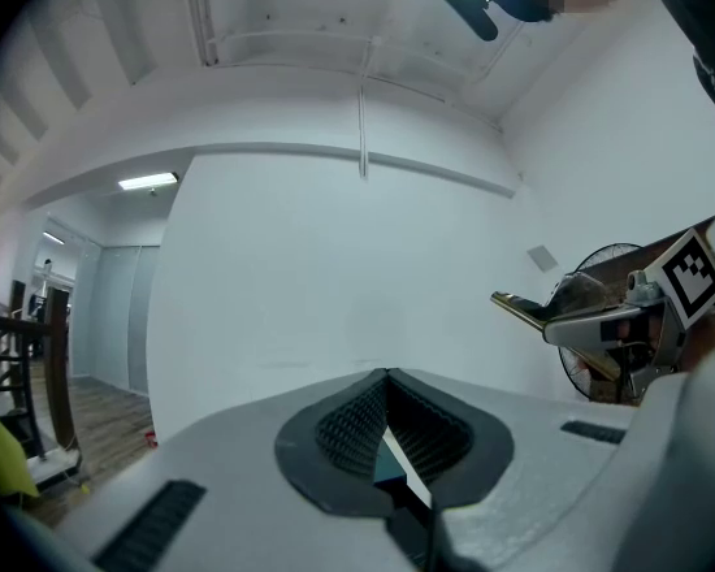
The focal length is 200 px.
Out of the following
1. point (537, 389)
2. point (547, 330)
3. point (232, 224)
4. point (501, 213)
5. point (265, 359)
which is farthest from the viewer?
point (501, 213)

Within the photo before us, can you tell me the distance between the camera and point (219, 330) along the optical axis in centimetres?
74.9

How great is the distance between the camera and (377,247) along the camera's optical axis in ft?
3.076

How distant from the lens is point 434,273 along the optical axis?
958 mm

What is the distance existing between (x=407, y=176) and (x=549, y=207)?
1.178 m

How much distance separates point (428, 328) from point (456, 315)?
185 mm

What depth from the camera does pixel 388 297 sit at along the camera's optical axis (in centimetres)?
89.4

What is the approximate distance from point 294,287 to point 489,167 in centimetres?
166.3

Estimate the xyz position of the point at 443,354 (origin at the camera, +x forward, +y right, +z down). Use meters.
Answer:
(0.876, 0.413, 0.340)

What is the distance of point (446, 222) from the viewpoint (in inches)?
41.15

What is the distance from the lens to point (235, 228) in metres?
0.845

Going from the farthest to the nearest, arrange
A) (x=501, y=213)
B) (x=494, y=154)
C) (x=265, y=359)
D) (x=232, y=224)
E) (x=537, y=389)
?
(x=494, y=154)
(x=501, y=213)
(x=537, y=389)
(x=232, y=224)
(x=265, y=359)

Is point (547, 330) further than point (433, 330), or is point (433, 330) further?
point (433, 330)

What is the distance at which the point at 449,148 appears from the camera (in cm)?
114.4

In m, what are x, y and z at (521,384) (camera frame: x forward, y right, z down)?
(0.904, 0.992, 0.635)

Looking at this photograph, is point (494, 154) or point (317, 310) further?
point (494, 154)

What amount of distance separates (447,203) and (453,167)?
0.304 meters

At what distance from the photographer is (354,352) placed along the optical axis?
0.820m

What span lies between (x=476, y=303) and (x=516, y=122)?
1930 millimetres

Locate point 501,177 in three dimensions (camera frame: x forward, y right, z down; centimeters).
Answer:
(119.4, 114.2, -87.7)

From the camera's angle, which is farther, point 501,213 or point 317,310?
point 501,213

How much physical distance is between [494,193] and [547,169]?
1.801 feet

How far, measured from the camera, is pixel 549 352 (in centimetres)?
98.8
